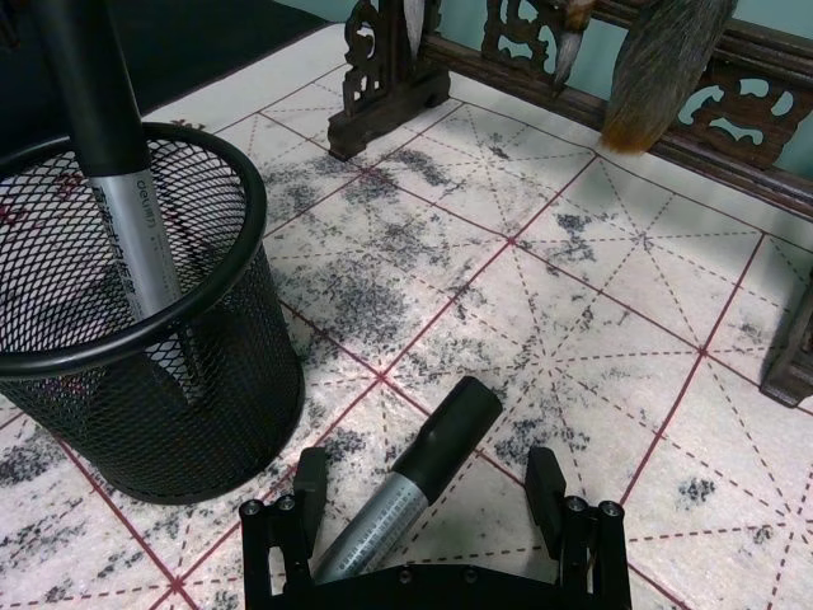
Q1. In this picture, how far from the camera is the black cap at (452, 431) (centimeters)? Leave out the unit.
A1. 17.5

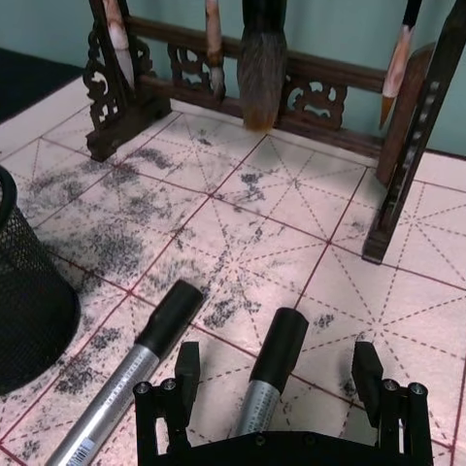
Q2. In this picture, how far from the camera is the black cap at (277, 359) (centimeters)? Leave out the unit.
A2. 19.7

